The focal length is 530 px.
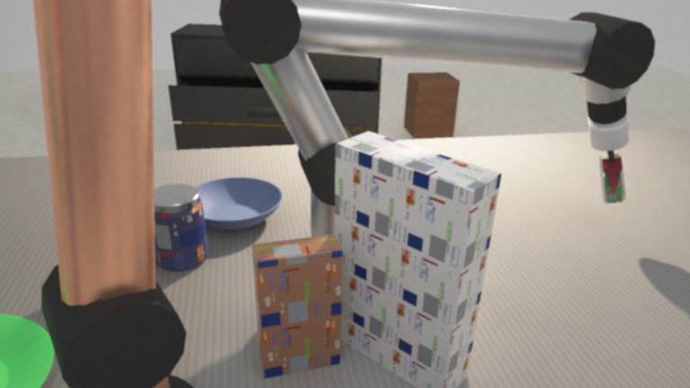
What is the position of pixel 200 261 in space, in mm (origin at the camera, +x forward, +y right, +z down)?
(846, -230, 107)

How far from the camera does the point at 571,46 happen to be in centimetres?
70.5

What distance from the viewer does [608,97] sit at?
30.10 inches

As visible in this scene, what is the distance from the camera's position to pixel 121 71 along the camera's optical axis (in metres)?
0.378

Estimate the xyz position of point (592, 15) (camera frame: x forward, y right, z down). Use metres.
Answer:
(0.746, 0.353, -0.253)

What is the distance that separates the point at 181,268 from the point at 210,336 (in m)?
0.162

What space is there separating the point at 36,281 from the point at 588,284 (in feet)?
2.792

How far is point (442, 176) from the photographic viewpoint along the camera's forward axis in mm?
515

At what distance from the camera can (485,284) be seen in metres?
0.821

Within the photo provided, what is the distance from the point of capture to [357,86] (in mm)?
2252

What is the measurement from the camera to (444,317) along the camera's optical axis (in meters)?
0.562

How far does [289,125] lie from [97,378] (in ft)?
1.264

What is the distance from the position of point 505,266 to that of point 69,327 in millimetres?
655

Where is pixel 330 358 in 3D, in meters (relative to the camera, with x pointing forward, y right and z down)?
(0.654, -0.018, 0.205)

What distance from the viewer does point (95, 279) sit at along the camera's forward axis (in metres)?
0.430

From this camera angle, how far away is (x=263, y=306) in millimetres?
592

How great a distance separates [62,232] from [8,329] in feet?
1.210

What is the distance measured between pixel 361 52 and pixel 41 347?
537mm
